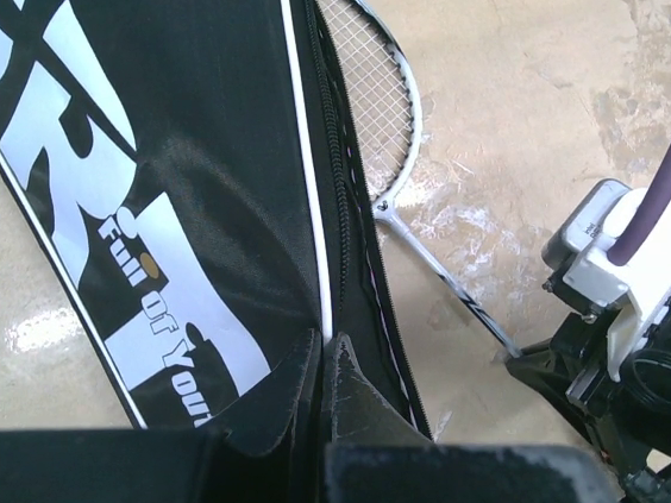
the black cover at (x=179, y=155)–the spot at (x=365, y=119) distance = 18.9 centimetres
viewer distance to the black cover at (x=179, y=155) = 16.9 centimetres
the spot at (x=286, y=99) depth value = 14.0 centimetres
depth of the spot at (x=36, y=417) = 25.7 centimetres
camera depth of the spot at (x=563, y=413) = 29.1 centimetres
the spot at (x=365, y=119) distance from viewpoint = 33.1 centimetres
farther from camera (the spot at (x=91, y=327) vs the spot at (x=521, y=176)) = The spot at (x=521, y=176)
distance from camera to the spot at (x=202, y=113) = 15.7 centimetres
